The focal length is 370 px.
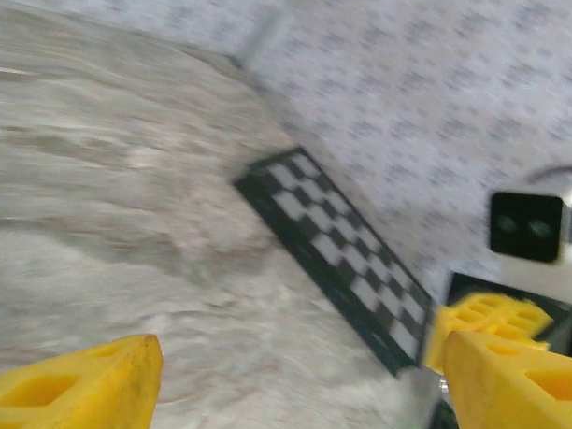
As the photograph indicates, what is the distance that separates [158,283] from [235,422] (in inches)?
5.63

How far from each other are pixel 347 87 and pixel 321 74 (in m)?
0.07

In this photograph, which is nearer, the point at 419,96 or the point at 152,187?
the point at 152,187

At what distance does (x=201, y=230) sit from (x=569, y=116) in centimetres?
55.7

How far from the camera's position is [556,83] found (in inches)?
21.16

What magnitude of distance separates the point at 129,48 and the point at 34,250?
0.38 metres

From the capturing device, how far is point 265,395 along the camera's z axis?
35.8 cm

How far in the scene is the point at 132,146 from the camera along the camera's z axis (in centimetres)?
43.1

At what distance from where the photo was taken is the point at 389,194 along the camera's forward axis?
0.70 meters

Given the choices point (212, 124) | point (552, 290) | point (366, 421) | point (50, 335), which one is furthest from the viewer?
point (212, 124)

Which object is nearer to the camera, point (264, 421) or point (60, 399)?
point (60, 399)

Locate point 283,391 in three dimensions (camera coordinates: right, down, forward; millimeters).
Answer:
(-2, 181, 375)

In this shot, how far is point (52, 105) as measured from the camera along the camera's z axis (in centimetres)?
38.6

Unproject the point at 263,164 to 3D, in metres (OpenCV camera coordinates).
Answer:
(-0.032, -0.071, 0.520)

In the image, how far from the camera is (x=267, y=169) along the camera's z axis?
0.52 metres

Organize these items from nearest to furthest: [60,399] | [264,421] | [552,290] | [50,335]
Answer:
[60,399]
[552,290]
[50,335]
[264,421]

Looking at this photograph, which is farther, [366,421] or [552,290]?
[366,421]

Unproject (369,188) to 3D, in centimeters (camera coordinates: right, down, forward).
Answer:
(16.4, -5.1, 71.6)

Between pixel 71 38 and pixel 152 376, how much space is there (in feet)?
1.72

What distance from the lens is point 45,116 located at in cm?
37.1

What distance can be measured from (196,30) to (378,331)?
61.5 cm

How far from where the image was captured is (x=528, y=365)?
70mm

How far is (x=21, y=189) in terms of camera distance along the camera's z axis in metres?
0.31
